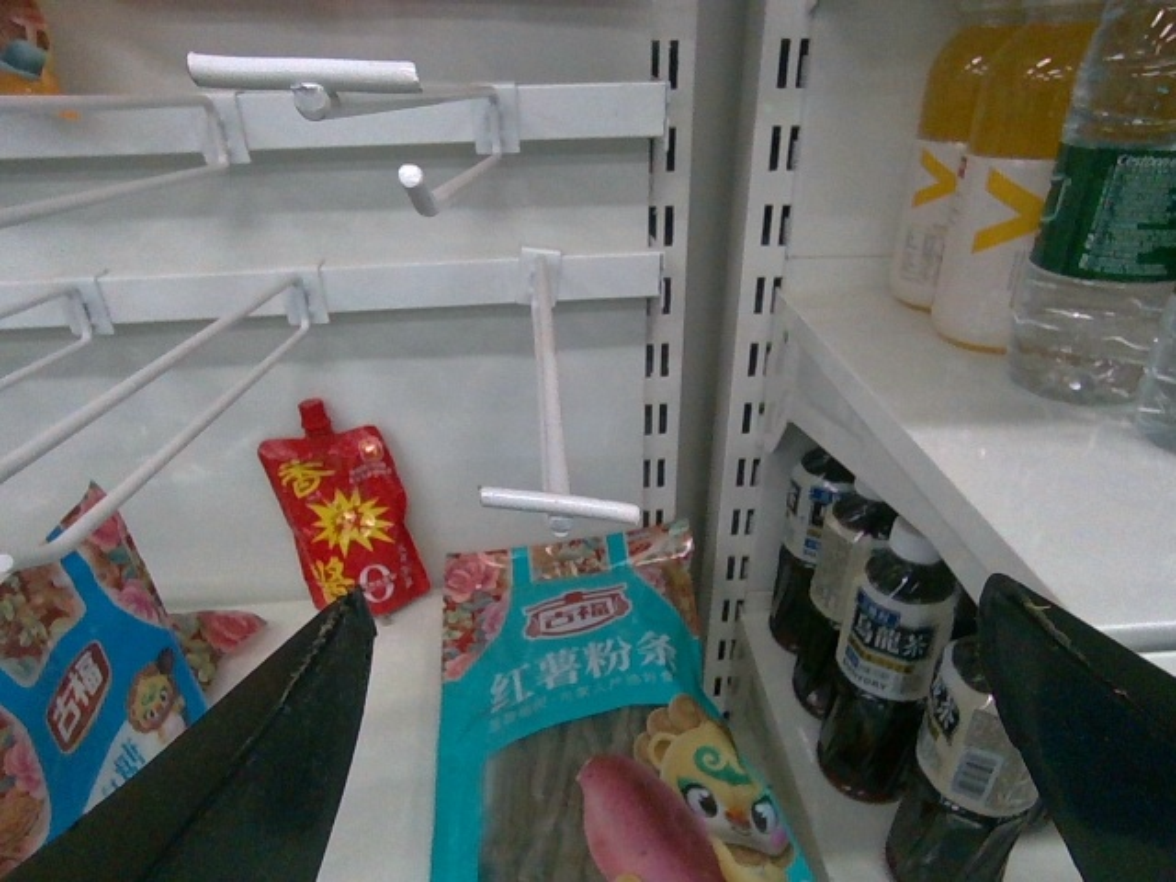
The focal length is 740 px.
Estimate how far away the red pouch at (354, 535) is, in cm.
57.1
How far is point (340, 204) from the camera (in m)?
0.451
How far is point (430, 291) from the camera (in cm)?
46.5
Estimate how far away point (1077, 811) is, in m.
0.083
